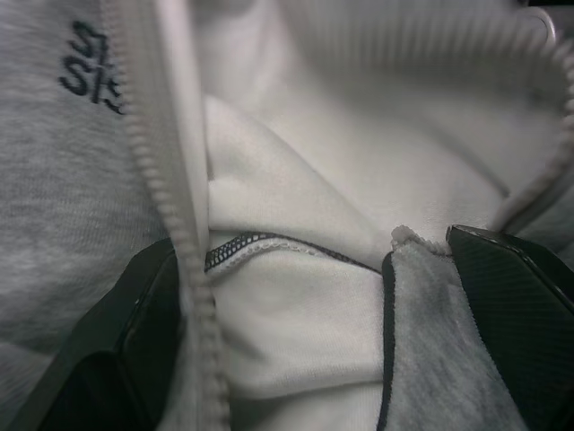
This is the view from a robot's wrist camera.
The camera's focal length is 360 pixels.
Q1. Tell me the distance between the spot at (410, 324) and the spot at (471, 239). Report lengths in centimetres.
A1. 2.5 cm

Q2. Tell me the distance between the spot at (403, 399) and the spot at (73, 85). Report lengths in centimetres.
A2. 10.3 cm

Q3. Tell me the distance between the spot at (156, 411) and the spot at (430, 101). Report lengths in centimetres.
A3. 9.9 cm

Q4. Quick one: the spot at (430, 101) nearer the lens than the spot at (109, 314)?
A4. no

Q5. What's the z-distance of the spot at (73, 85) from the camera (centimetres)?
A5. 8.4 cm

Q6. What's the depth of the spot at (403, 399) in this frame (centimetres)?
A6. 7.3 cm

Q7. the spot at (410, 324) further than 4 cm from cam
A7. yes

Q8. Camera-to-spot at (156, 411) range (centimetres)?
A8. 6.5 cm

